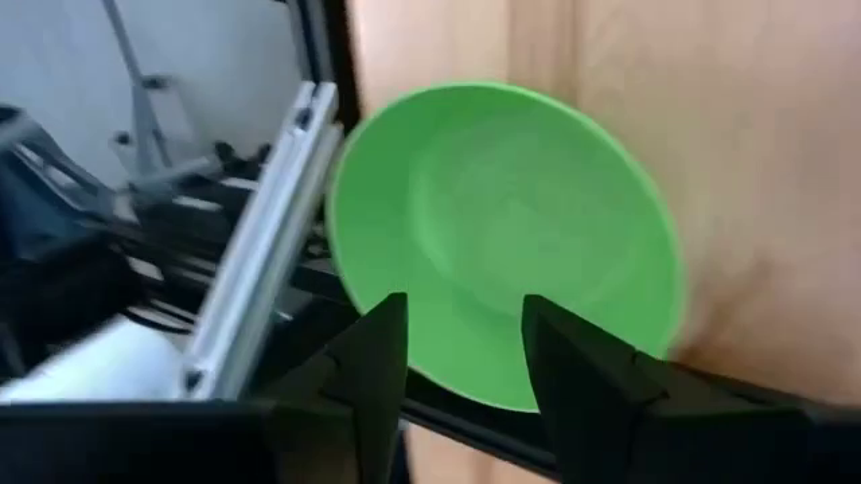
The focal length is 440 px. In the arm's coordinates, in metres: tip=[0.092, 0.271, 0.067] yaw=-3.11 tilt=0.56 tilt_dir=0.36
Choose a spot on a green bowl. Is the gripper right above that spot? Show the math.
Green bowl: at (498, 207)
Spot straight below the gripper: (558, 205)
Gap right in the image: about -0.023 m
Gap up in the image: about -0.006 m
Image right, in the arm's axes = (cos(yaw), sin(yaw)) = (cos(-3.11), sin(-3.11)) = (-1.000, -0.032)
Image up, in the arm's axes = (-sin(yaw), cos(yaw)) = (0.032, -1.000)
Move = gap right * image right + gap up * image up = -0.023 * (-1.000, -0.032) + (-0.006) * (0.032, -1.000) = (0.023, 0.007) m
New position = tip + move = (0.092, 0.271) + (0.023, 0.007) = (0.115, 0.278) m
Length of the move = sqrt(0.023^2 + 0.007^2) = 0.024 m
Lined up (within 0.02 m)? 0.024 >= 0.02, so no
